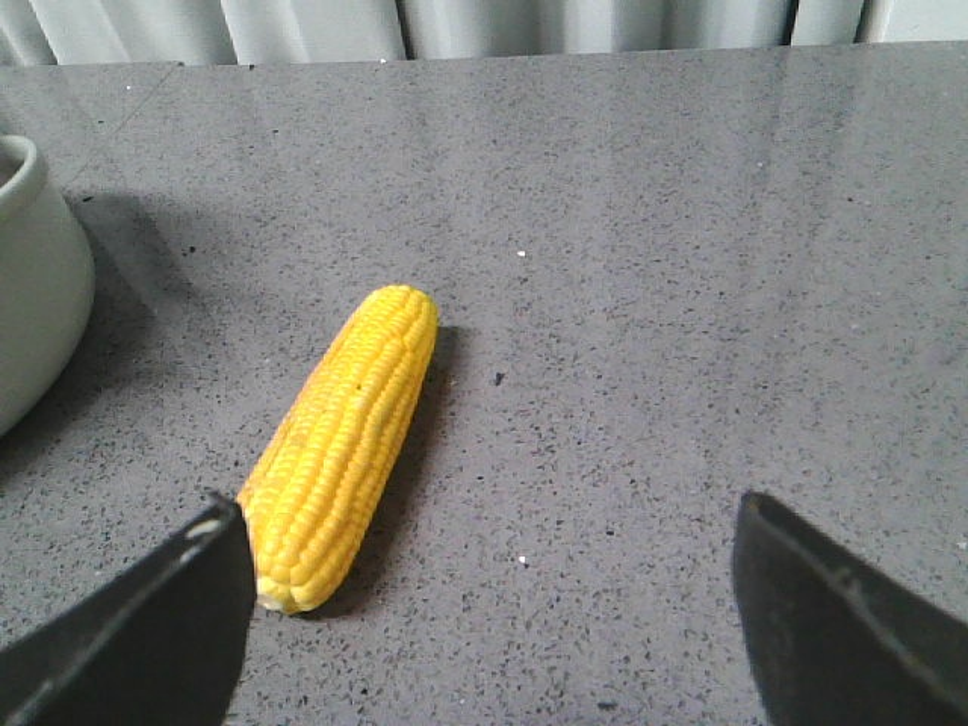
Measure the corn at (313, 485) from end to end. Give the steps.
Physical span ≈ 15.2 cm
Endpoints: (264, 606), (396, 286)
Span in pixels = √((396 - 264)² + (606 - 286)²) = 346 px
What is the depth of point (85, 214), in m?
0.504
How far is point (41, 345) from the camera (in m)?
0.354
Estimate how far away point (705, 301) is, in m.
0.384
